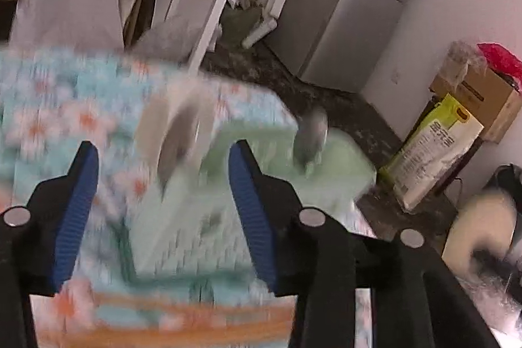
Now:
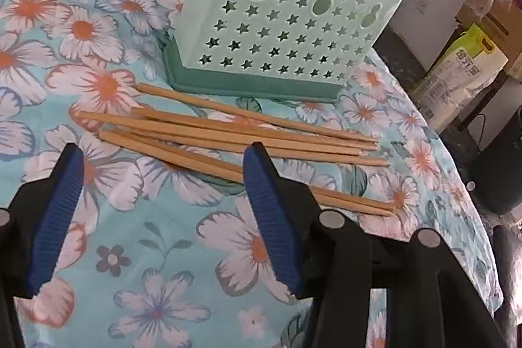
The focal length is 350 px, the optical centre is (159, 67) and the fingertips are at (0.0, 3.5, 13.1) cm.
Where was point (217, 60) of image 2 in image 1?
[169, 268]
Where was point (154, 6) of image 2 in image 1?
[110, 194]
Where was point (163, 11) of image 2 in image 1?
[120, 195]
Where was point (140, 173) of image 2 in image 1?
out of view
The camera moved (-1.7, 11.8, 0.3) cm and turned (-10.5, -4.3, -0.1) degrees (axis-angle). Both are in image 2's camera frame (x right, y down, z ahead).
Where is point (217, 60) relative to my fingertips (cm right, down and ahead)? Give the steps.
Same point in image 1: (169, 268)
Lens distortion: too large to triangulate
Depth by eye ≈ 26.7 cm
Right of the camera = (x − centre x) × depth / focal length = (217 − 159) × 26.7 / 350 = 4.4 cm
Down from the camera = (y − centre y) × depth / focal length = (60 − 67) × 26.7 / 350 = -0.5 cm
Offset = (right, down, depth) − fingertips = (4.4, -0.5, 26.7) − (0.0, 3.5, 13.1) = (4.4, -4.0, 13.6) cm
If I closed now, would that point be between the fingertips? no
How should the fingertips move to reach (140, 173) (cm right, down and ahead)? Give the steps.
Same point in image 1: out of view, so can't triangulate
Depth by eye ≈ 19.9 cm
Right of the camera ≈ -1.1 cm
Down from the camera ≈ 6.2 cm
Offset = (right, down, depth) − fingertips = (-1.1, 6.2, 19.9) − (0.0, 3.5, 13.1) = (-1.1, 2.7, 6.8) cm
If I closed now, would that point be between the fingertips? no
